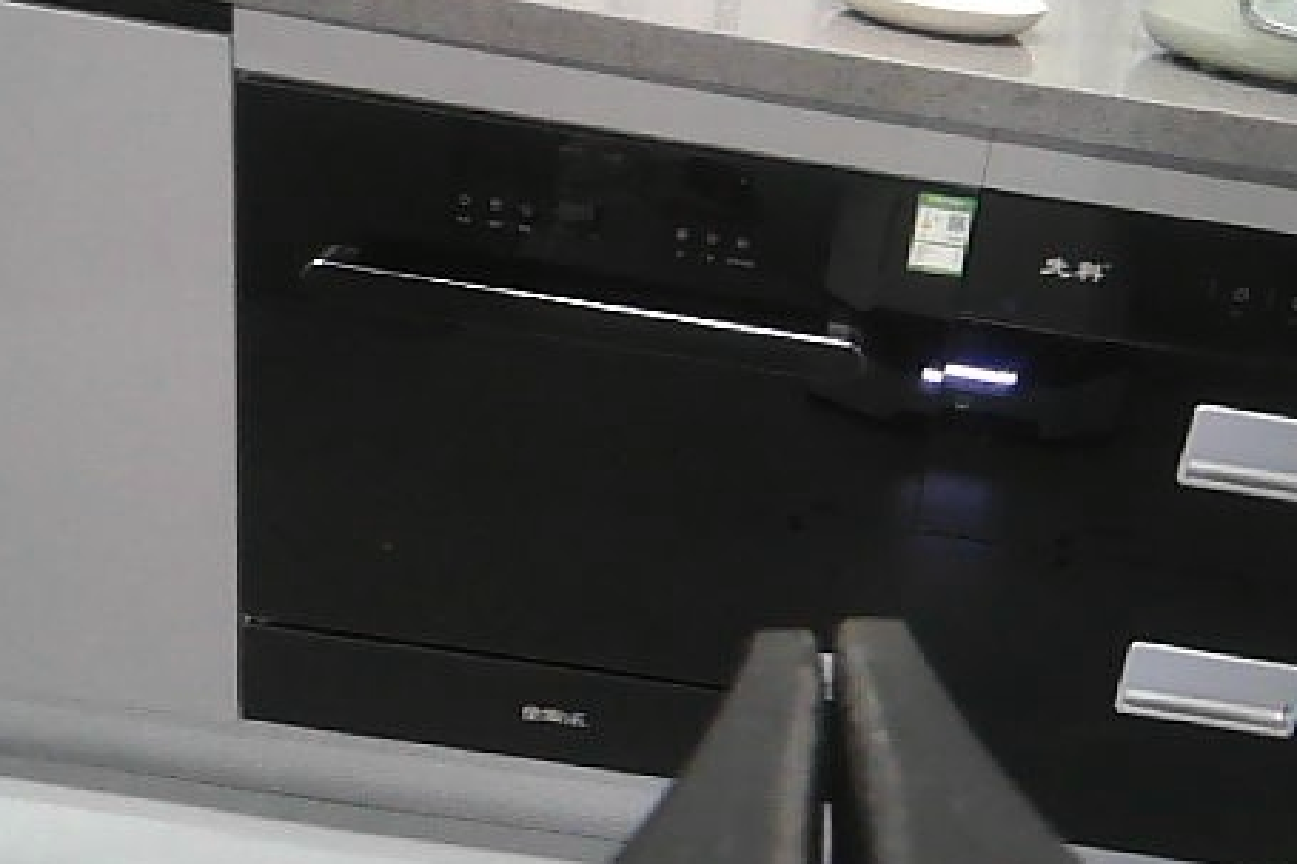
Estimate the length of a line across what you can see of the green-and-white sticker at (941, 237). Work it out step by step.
True size ≈ 6.2 cm
Edges: (936, 272), (948, 196)
Size in pixels = √((948 − 936)² + (272 − 196)²) = 77 px
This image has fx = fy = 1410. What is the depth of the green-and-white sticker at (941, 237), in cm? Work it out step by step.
Distance from the camera = focal length × true size ÷ size in pixels = 1410 × 6.2 ÷ 77 = 113.5 cm
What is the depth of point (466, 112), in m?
1.097
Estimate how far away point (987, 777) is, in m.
0.091
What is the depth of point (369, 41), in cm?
107.9
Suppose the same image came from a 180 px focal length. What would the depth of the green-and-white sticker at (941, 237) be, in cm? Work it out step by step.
Distance from the camera = focal length × true size ÷ size in pixels = 180 × 6.2 ÷ 77 = 14.5 cm
